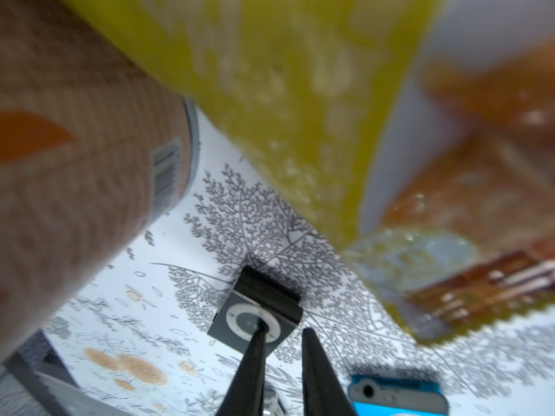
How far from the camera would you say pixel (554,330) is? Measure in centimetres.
7.4
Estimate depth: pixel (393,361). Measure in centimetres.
10.3
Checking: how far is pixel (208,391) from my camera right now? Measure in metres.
0.173
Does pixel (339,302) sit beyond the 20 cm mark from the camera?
No.
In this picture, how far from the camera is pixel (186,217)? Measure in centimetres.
9.0
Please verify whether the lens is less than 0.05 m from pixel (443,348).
No.
